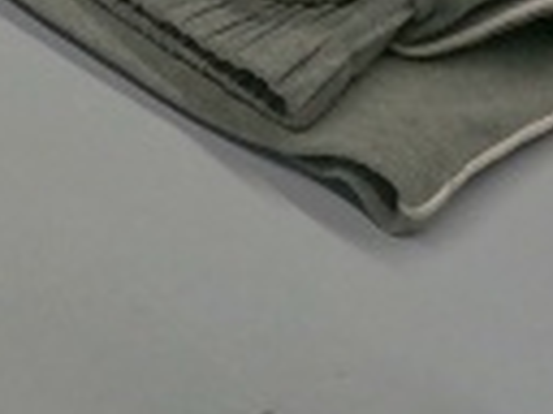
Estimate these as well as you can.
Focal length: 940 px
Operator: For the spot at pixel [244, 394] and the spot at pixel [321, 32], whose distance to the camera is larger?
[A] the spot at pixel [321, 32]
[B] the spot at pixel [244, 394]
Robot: [A]
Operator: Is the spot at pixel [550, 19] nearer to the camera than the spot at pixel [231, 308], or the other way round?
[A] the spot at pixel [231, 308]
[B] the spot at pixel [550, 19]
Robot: [A]
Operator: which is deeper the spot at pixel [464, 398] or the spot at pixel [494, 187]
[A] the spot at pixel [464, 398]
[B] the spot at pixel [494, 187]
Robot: [B]
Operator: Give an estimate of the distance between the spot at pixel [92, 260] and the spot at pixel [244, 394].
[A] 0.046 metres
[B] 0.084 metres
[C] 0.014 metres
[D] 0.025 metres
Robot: [A]
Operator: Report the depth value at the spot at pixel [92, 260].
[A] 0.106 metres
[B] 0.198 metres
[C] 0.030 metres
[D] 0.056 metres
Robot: [B]
